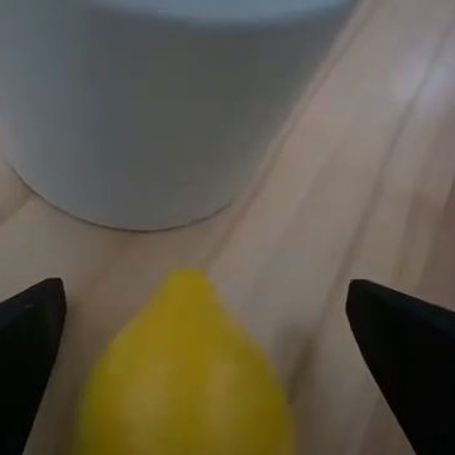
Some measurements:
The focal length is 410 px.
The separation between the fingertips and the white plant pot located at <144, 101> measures 6 cm.
